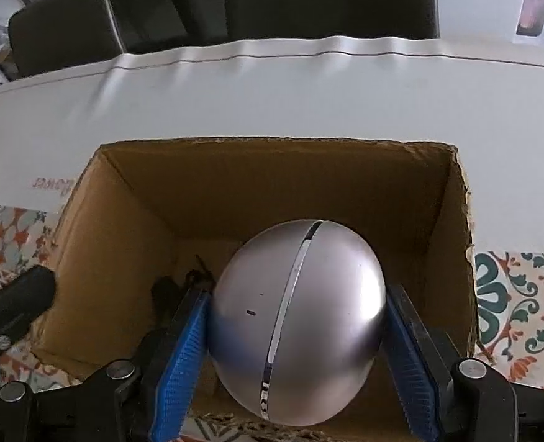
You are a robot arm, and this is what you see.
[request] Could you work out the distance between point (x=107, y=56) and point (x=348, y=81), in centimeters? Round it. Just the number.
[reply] 46
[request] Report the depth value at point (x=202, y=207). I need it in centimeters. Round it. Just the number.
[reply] 29
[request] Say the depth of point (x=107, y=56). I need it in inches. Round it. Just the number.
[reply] 24
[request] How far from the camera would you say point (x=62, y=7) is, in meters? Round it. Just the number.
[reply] 0.58
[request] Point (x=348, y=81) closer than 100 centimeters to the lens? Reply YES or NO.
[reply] YES
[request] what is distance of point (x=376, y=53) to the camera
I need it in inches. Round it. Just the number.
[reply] 17
